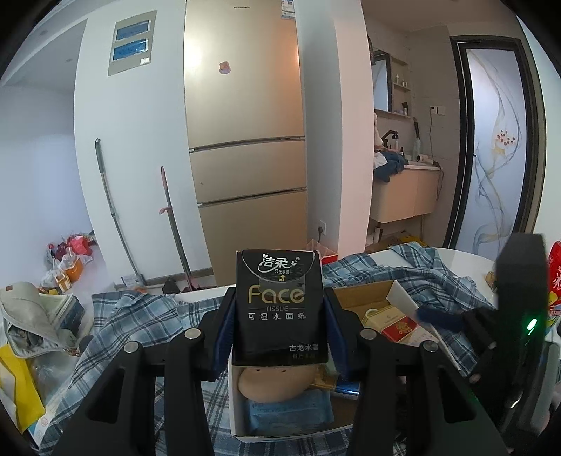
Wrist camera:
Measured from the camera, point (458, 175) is 133.7 centimetres away.
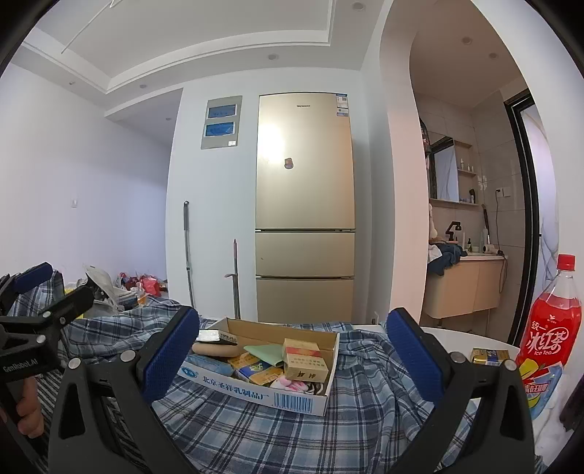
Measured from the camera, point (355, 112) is 157.6 centimetres away.
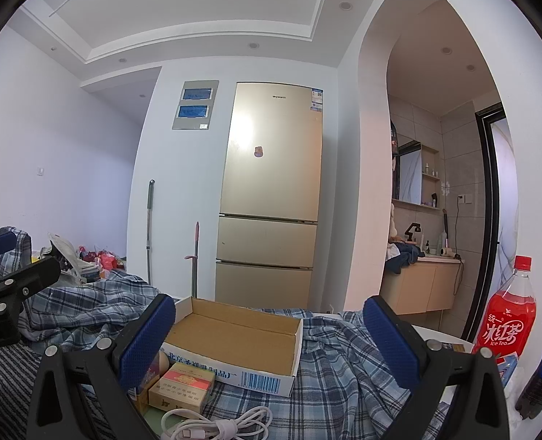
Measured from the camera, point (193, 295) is 129.9 centimetres away.
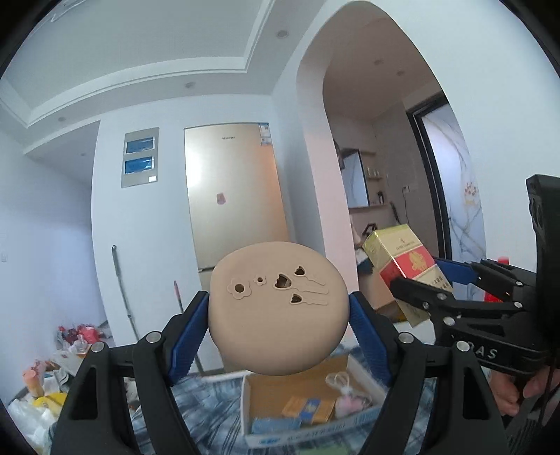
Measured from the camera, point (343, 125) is 199.5 centimetres away.
